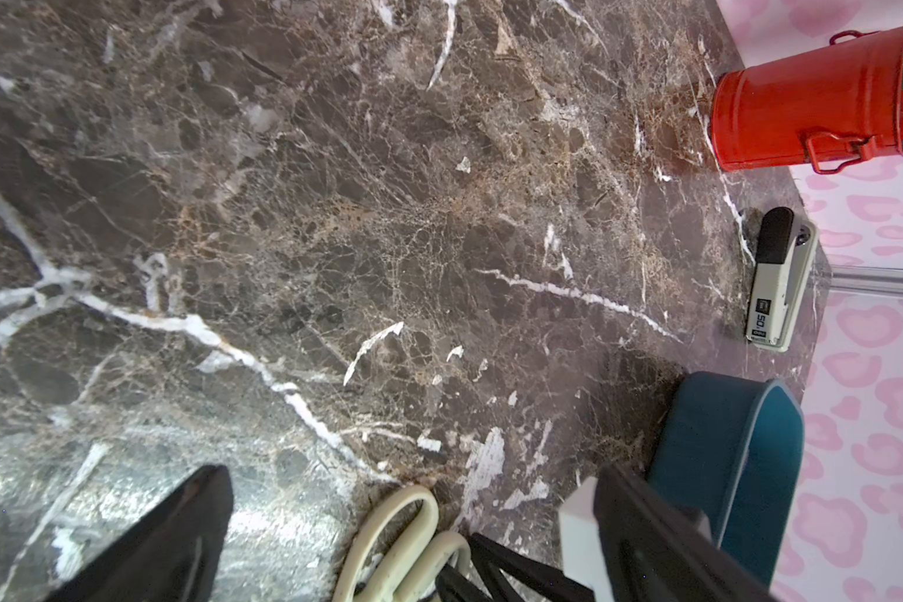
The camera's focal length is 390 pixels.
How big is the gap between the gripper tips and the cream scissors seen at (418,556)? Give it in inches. roughly 6.5 inches
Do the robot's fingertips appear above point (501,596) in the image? yes
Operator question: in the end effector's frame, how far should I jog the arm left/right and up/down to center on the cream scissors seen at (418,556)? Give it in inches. right by 0.2 inches, then down by 6.0 inches
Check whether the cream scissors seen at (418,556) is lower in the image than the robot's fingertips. yes
